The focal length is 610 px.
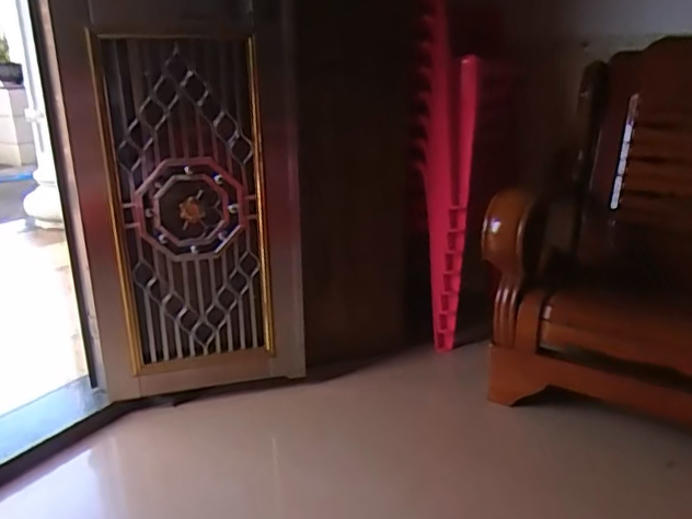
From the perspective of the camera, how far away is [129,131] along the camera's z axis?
4.415 feet

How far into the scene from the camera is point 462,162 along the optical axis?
1639 millimetres

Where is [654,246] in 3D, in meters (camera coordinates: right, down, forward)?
(0.880, -0.035, 1.705)

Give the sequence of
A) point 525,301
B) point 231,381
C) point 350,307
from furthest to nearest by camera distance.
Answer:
point 350,307 → point 231,381 → point 525,301

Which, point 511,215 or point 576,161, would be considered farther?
point 576,161

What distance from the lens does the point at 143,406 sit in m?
1.614

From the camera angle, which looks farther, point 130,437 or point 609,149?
point 609,149

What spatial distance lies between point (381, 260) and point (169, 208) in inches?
26.77

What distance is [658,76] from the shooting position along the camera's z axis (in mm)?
1659

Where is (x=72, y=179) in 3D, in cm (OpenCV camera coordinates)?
(-64.2, -18.9, 145.9)

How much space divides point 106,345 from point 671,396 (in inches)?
53.43

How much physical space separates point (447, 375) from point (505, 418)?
9.95 inches

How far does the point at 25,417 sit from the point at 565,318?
1.329m

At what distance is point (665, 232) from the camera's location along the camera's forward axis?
5.549 feet

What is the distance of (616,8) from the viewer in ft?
5.404

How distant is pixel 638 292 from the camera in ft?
5.590

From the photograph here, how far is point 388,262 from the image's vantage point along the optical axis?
1872mm

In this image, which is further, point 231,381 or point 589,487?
point 231,381

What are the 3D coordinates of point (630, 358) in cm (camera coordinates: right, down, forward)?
(65.8, 23.0, 138.5)

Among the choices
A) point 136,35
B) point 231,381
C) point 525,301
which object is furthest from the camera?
point 231,381

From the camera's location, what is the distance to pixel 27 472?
1384 millimetres

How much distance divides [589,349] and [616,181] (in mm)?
592

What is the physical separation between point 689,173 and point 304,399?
48.77 inches
